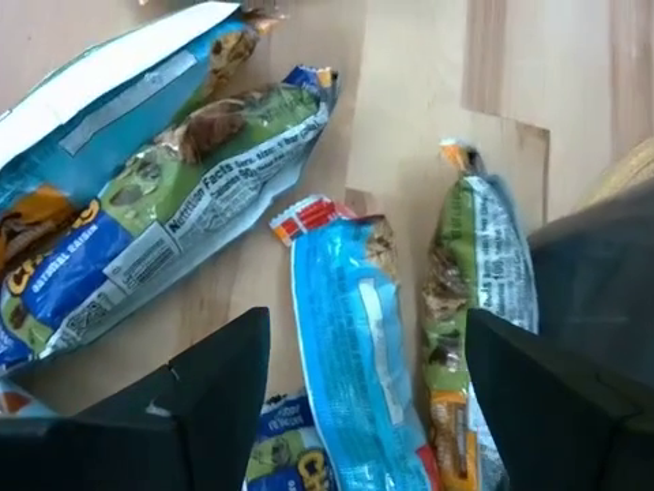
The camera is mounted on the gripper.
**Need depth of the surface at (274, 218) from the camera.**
Approximately 15.1cm

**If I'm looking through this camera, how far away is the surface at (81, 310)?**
Approximately 11.2cm

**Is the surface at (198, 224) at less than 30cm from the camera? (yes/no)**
Yes

